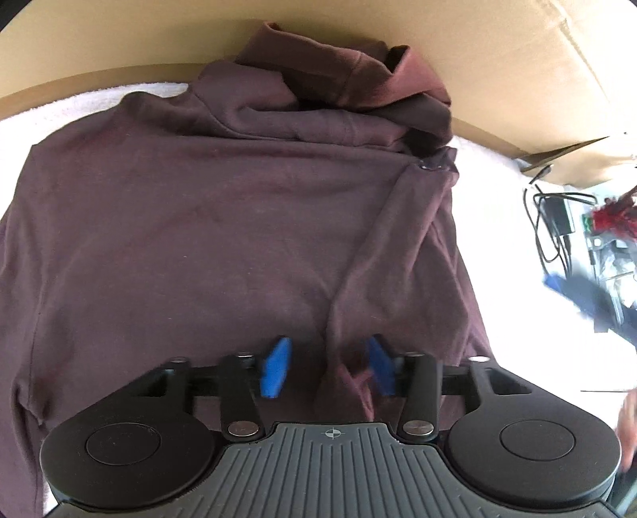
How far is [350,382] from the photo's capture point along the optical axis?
0.151m

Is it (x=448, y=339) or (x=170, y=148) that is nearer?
(x=170, y=148)

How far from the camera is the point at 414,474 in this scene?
0.155 feet

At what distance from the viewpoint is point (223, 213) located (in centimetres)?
15.9

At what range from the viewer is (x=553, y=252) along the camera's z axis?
328 mm

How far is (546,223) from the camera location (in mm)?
329

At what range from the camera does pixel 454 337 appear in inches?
6.83

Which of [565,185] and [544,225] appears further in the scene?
[565,185]

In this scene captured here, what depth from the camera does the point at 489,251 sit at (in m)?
0.263

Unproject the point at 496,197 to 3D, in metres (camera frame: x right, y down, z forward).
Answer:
(0.182, -0.083, 0.286)

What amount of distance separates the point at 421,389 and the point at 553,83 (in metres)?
0.246

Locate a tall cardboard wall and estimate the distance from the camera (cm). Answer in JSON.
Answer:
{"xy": [498, 60], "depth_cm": 14.1}

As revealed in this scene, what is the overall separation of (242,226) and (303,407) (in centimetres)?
10.7

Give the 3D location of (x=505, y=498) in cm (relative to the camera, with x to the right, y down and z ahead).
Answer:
(3.4, 4.4, 3.8)

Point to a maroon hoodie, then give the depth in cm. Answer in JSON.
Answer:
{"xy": [207, 223], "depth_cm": 15.5}

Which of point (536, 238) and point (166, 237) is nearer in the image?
point (166, 237)

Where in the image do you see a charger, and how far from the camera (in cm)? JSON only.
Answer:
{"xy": [557, 223], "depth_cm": 31.7}

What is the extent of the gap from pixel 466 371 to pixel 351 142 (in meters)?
0.152

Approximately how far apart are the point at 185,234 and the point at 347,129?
11.5 centimetres

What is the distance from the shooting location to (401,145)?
0.206 m
